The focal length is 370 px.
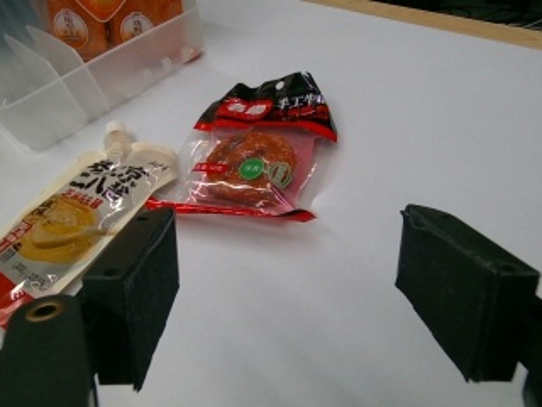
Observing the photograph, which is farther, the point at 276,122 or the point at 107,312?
the point at 276,122

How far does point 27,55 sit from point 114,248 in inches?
14.62

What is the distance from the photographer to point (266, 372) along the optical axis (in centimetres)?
17.5

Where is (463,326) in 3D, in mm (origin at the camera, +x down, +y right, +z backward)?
(25, 39, -75)

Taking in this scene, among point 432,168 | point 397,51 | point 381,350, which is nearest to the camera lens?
point 381,350

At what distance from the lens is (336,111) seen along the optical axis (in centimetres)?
30.3

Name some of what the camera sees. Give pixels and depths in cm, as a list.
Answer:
- spouted sauce pouch (63, 234): 23.0 cm
- red-and-black packet (258, 153): 24.8 cm
- bin (24, 72): 39.2 cm

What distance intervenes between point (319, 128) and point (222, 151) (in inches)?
2.79

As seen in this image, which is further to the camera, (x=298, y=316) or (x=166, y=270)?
(x=298, y=316)

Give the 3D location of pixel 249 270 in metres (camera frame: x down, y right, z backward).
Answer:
(0.039, -0.012, -0.213)

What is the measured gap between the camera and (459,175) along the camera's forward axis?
239 millimetres

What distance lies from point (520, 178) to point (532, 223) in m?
0.035

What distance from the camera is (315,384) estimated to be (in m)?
0.169

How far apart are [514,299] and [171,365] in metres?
0.161

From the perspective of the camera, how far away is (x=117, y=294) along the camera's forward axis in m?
0.065

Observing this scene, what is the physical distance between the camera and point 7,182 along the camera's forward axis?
0.999 feet

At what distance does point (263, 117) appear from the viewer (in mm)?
287

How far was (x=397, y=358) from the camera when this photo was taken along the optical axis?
0.562ft
